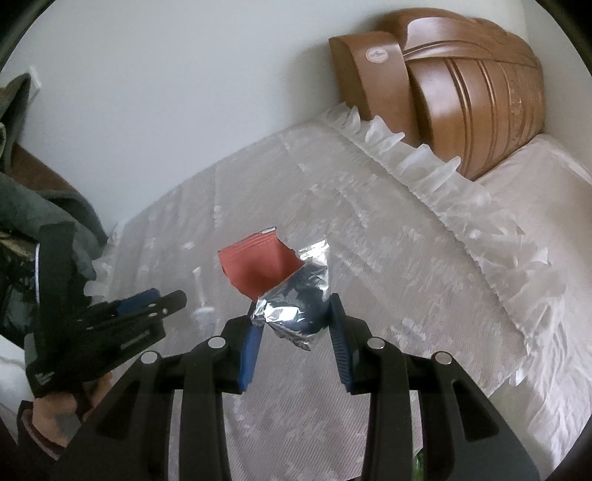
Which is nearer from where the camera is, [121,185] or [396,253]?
[396,253]

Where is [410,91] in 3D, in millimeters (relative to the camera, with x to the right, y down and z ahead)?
(254, -337, 372)

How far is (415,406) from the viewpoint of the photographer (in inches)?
5.15

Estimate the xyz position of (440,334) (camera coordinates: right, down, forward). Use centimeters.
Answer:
(12.9, 8.1, 16.3)

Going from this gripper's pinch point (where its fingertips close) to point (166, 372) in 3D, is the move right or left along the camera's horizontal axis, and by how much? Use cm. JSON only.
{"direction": "left", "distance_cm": 4.8}

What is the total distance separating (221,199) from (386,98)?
0.388 m

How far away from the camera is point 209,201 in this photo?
39.2 cm

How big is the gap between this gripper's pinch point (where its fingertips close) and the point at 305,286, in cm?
2.7

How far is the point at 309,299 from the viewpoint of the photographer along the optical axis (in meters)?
0.107

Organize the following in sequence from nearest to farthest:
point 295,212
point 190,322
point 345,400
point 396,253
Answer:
point 345,400 < point 396,253 < point 190,322 < point 295,212

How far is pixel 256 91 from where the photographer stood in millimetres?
397

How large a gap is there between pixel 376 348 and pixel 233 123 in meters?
0.495

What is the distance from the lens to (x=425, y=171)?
270 mm

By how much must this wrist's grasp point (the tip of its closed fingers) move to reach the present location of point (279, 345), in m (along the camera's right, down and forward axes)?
(-0.017, 0.062, 0.079)

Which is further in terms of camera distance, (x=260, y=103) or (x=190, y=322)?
(x=260, y=103)

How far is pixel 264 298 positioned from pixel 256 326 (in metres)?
0.014

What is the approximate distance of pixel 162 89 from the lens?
321 mm

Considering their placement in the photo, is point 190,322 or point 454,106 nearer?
point 190,322

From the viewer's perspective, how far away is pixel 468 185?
0.771 feet

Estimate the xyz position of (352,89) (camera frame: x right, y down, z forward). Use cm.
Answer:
(11.8, -32.4, 38.7)

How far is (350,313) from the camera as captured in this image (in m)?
0.205

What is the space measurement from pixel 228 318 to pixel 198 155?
37.9 cm

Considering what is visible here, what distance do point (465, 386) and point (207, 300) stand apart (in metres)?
0.275

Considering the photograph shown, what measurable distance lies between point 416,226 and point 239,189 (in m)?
0.287

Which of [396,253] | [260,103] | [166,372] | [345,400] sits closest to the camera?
[166,372]

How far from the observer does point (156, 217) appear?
1.405 ft

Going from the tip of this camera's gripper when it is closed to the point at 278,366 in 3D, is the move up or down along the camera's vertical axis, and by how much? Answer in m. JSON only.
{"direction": "down", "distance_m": 0.080}
